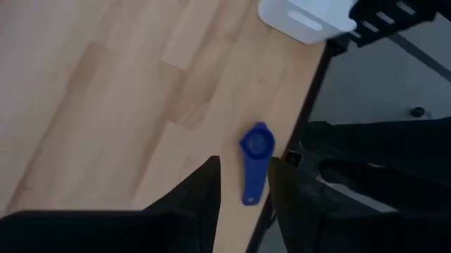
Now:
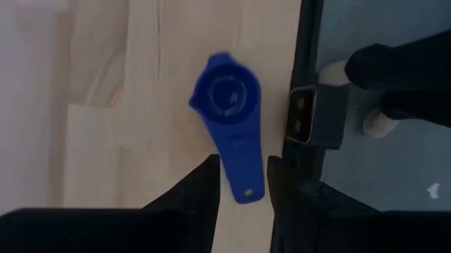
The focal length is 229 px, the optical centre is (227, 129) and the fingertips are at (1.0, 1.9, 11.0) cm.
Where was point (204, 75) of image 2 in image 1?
[250, 131]
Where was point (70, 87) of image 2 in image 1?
[171, 112]
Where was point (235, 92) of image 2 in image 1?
[261, 143]
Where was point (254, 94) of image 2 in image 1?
[270, 147]
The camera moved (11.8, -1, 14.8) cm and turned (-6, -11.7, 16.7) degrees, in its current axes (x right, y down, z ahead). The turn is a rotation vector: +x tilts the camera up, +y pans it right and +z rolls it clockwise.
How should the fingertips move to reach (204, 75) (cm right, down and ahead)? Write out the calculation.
In image 1: (250, 131)
Lens distortion: small
With the camera's turn undone = (250, 131) rotated by (6, 11.7, -16.7) degrees = (295, 93)
Disparity in x = 295 - 204 = 91 px
Pixels from centre = 295 - 227 = 68 px
Depth = (focal length * move right - pixels from centre * move ahead) / disparity = (229 * 11.8 - 68 * 14.8) / 91 = (2702.2 - 1006.4) / 91 = 1695.8 / 91 = 18.6 cm
Right of the camera = (x - centre x) * depth / focal length = (204 - 227) * 18.6 / 229 = -1.9 cm
Down from the camera = (y - centre y) * depth / focal length = (75 - 129) * 18.6 / 229 = -4.4 cm
From the fingertips = (right, down, depth) - fingertips = (-1.9, -4.4, 18.6) - (1.0, 1.9, 11.0) = (-2.9, -6.3, 7.6) cm
Is that point where the fingertips would close? no
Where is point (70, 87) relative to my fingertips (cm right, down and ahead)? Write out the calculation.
In image 1: (171, 112)
Lens distortion: small
With the camera's turn undone = (171, 112) rotated by (6, 11.7, -16.7) degrees = (212, 99)
Disparity in x = 212 - 70 = 142 px
Pixels from centre = 212 - 227 = -15 px
Depth = (focal length * move right - pixels from centre * move ahead) / disparity = (229 * 11.8 - (-15) * 14.8) / 142 = (2702.2 - (-222)) / 142 = 2924.2 / 142 = 20.6 cm
Right of the camera ~ -14.3 cm
Down from the camera ~ -3.8 cm
From the fingertips = (right, down, depth) - fingertips = (-14.3, -3.8, 20.6) - (1.0, 1.9, 11.0) = (-15.3, -5.7, 9.6) cm
Is that point where the fingertips would close? no
